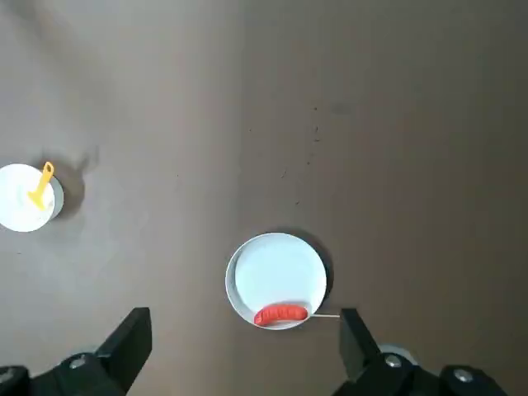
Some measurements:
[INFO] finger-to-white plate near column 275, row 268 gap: 17.5 inches
